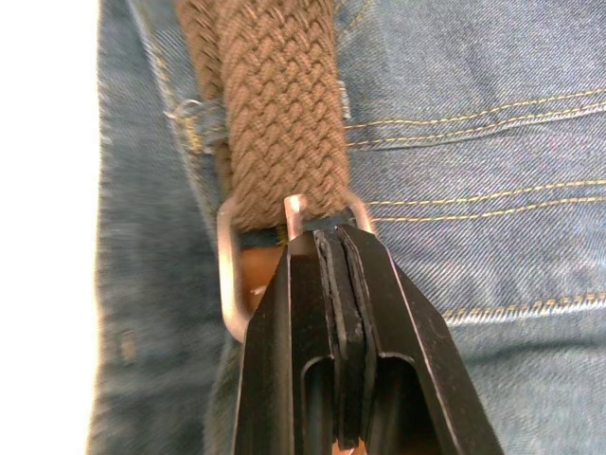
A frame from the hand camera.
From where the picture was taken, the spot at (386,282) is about 7 cm away.
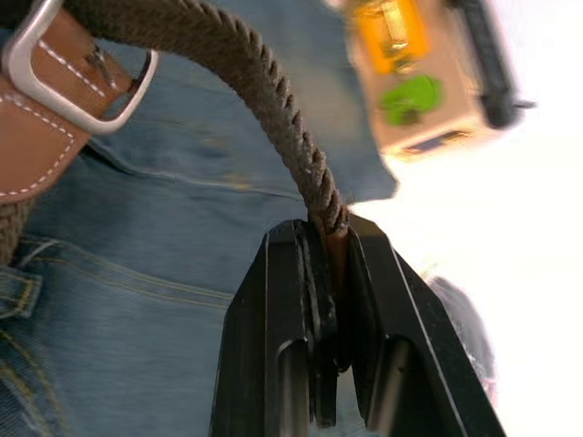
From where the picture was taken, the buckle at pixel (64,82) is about 10 cm away.
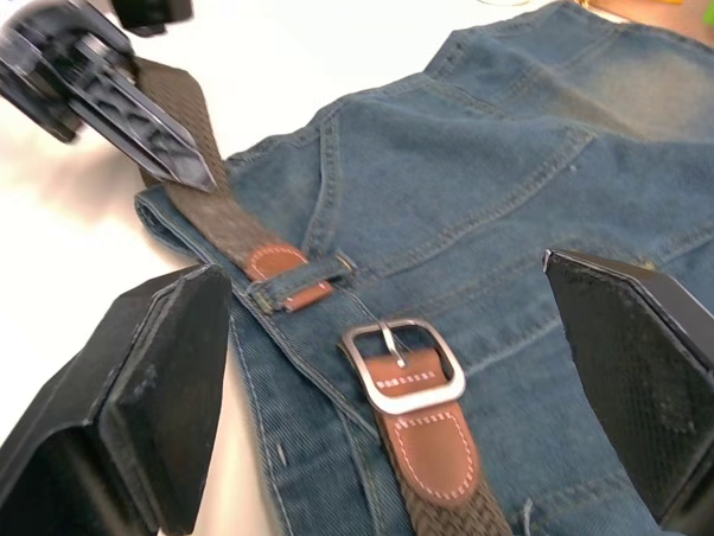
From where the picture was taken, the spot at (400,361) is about 19 cm away.
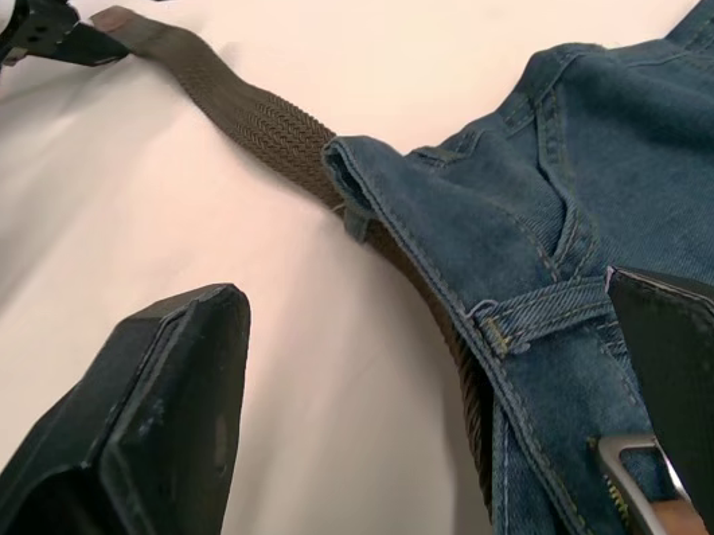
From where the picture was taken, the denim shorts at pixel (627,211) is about 21 cm away.
